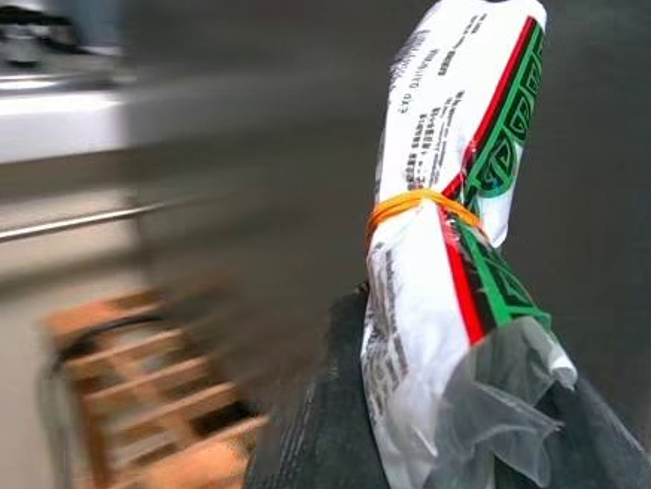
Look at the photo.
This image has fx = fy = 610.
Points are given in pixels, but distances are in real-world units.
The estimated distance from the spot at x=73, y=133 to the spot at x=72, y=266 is 111 millimetres.
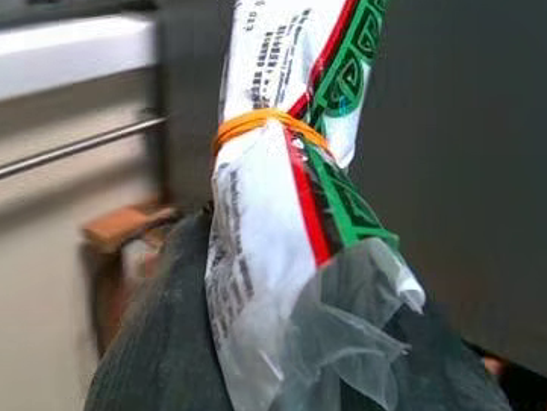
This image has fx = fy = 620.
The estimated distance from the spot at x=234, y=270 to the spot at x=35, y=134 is 444 millimetres.
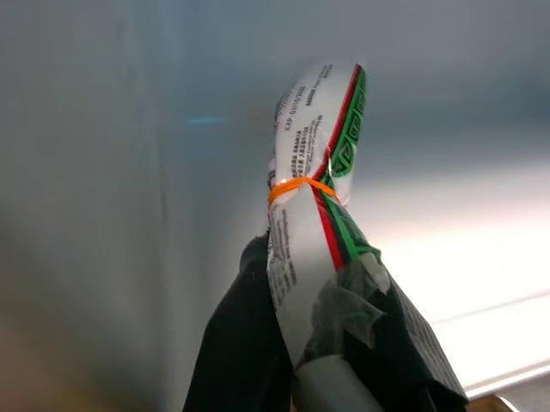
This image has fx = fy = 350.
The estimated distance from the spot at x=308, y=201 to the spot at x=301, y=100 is 46 millimetres.
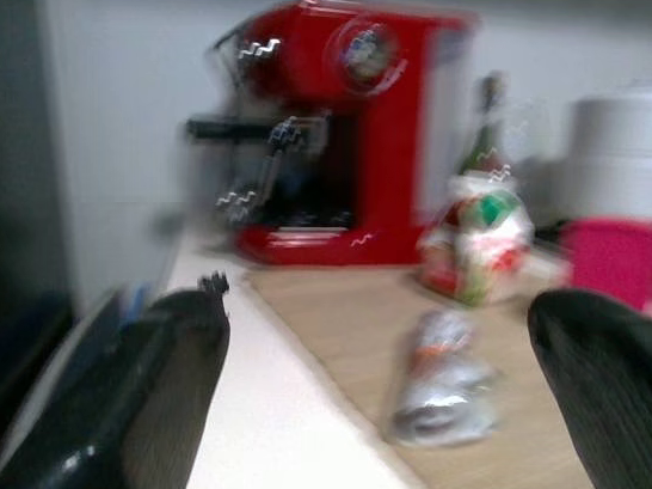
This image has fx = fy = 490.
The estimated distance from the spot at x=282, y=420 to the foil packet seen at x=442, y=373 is 85 millimetres.
